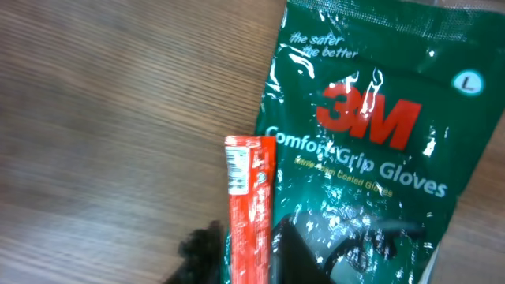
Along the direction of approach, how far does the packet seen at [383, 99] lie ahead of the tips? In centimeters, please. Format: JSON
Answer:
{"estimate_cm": 8.7}
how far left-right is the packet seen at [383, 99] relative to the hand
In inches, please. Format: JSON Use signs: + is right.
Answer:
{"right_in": 3.3}
